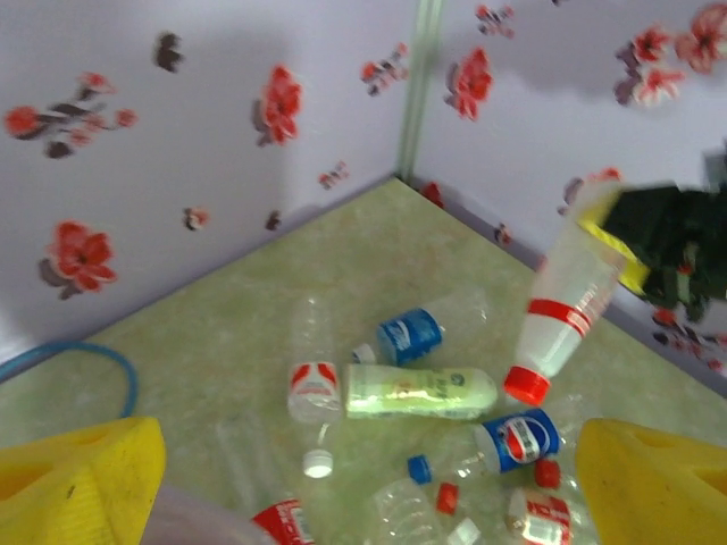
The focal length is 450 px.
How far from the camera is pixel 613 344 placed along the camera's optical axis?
0.665 meters

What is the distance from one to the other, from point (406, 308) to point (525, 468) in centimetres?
27.3

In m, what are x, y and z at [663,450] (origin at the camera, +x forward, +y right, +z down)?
(0.072, 0.049, 0.029)

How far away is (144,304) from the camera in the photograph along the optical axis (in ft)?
2.205

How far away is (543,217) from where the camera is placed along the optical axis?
76.2cm

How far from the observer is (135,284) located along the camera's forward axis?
0.644m

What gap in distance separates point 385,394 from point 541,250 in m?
0.441

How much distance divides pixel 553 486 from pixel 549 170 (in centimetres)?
46.5

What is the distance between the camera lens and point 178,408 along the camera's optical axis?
55.6cm

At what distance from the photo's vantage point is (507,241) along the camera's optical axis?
0.841 m

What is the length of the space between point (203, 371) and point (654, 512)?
0.590 m

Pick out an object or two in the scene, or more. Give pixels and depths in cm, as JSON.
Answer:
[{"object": "corner post", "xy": [417, 91], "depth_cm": 80.5}]

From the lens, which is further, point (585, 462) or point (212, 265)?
point (212, 265)

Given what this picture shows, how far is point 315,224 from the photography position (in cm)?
80.1

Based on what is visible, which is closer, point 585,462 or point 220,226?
point 585,462

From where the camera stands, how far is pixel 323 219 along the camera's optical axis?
2.656 feet

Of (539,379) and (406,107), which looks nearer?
(539,379)

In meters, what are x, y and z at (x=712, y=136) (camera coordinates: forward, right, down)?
(0.533, 0.421, -0.163)
